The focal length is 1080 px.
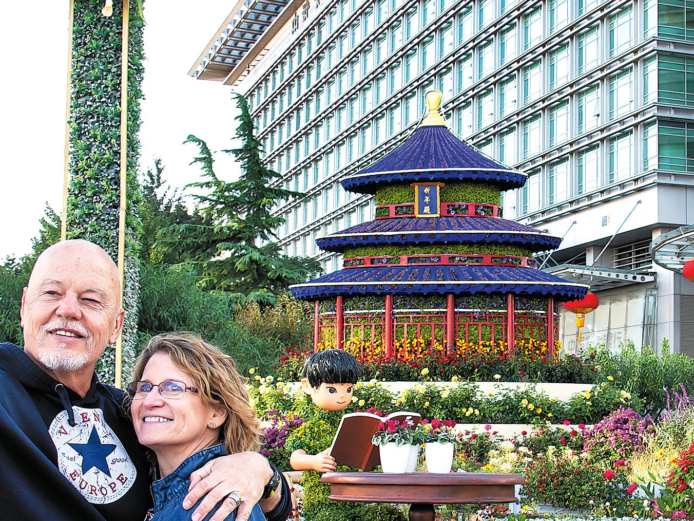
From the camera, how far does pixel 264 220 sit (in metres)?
40.3

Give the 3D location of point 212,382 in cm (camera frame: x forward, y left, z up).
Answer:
(268, 32, -30)

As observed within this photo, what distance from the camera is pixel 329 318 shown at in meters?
25.5

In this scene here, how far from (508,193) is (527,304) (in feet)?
90.8

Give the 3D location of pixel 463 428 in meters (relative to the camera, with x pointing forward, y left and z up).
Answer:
(17.52, -1.92, -2.75)

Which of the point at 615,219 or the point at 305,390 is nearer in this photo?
the point at 305,390

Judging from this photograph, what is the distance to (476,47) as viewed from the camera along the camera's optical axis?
5302 cm

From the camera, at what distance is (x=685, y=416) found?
15255mm

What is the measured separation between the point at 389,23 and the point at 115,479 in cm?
6240

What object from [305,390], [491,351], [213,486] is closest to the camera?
[213,486]

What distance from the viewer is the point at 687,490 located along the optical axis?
1099cm

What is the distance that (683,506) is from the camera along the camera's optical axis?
10738mm

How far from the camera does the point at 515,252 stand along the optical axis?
2475 centimetres

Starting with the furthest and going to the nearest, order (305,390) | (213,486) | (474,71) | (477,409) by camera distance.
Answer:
1. (474,71)
2. (477,409)
3. (305,390)
4. (213,486)

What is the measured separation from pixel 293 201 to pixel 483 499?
6481 cm

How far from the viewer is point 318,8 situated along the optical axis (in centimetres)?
7679

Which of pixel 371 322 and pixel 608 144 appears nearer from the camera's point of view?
pixel 371 322

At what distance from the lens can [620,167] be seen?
41.1 metres

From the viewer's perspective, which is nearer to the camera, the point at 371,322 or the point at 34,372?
the point at 34,372

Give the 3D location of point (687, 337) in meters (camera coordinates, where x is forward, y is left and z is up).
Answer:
(37.96, -12.32, -2.81)

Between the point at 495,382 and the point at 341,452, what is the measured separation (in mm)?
14960

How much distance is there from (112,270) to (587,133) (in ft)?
138

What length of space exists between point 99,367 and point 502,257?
655 inches
